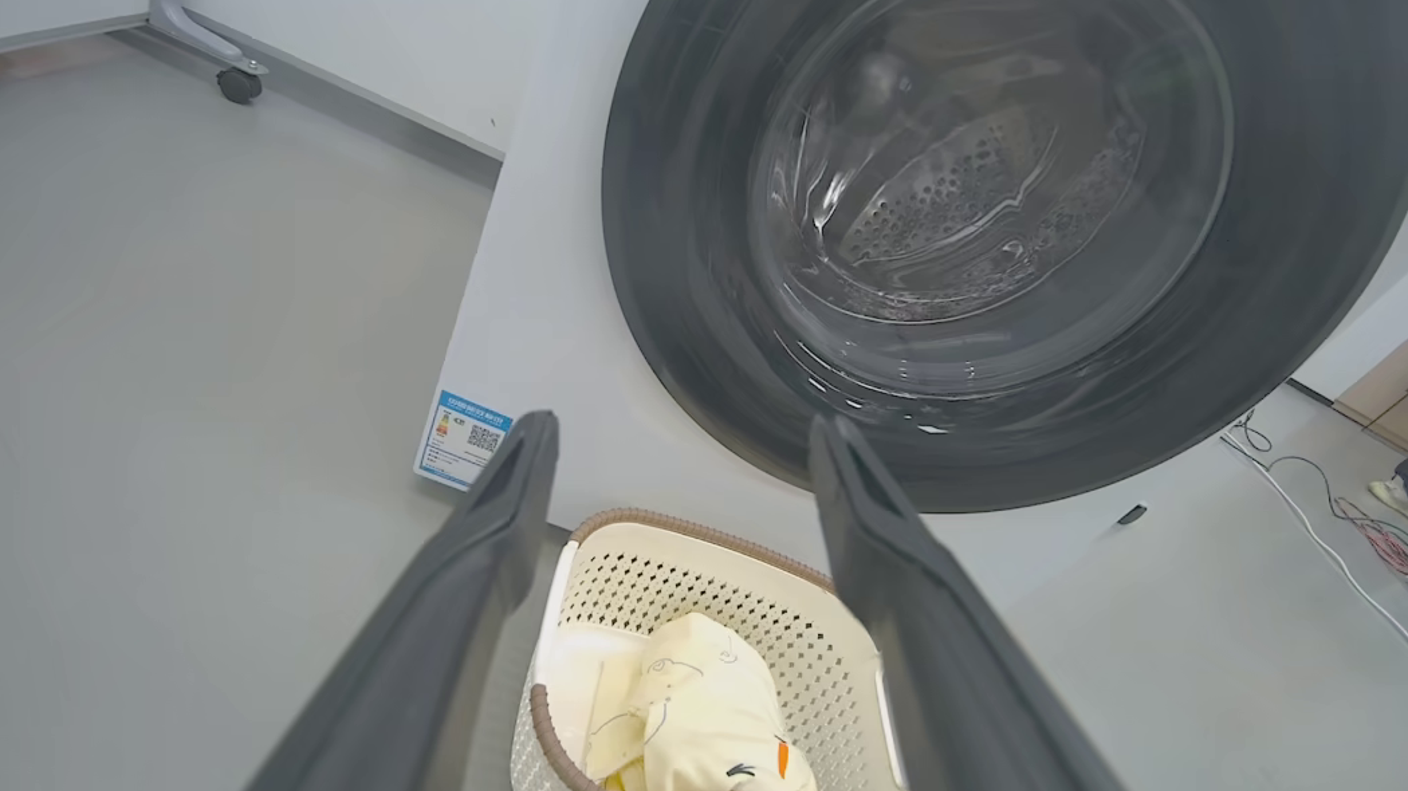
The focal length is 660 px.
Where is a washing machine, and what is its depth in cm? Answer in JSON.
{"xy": [964, 164], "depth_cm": 43.6}
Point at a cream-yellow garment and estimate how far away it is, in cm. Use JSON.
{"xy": [689, 750], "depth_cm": 41.7}
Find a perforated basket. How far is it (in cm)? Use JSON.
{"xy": [648, 569], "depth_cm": 54.6}
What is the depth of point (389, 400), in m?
0.683
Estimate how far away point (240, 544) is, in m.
0.511
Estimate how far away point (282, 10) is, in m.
1.001
